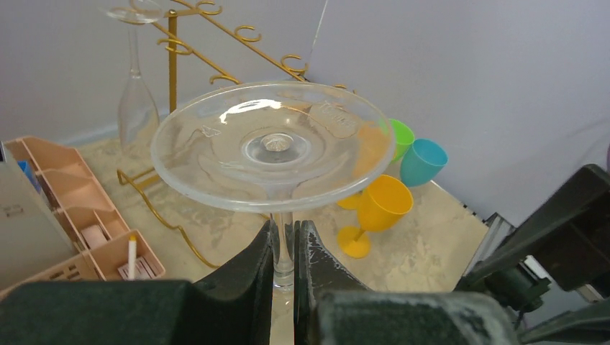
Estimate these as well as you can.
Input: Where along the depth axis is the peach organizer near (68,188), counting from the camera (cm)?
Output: 50.0 cm.
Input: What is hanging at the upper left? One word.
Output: Glass
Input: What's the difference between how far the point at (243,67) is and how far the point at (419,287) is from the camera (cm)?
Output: 21.6 cm.
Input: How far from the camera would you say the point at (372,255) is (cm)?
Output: 63.3 cm.
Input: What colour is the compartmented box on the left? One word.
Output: Peach
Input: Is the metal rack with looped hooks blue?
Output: No, it's gold.
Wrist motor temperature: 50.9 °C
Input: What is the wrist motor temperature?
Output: 50.9 °C
